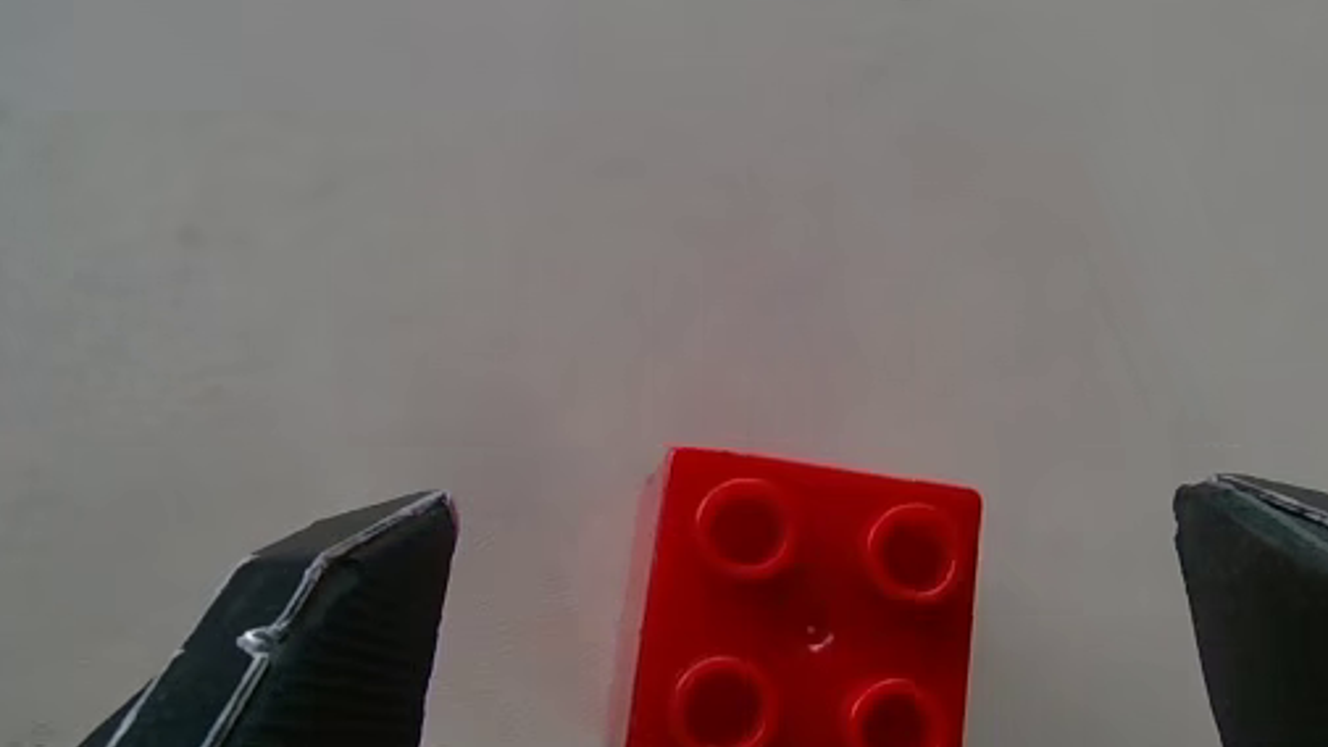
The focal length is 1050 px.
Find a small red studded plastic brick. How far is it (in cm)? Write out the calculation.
Location: (811, 635)
Edges: (634, 613), (969, 650)
Size in the image = sqrt((969 - 634)^2 + (650 - 613)^2) = 337 px
Actual size ≈ 3.4 cm
Depth = focal length * actual size / size in the image = 1050 * 3.4 / 337 = 10.6 cm
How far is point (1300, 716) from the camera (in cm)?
7.9
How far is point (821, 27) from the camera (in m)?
0.145
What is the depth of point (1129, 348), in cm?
14.5
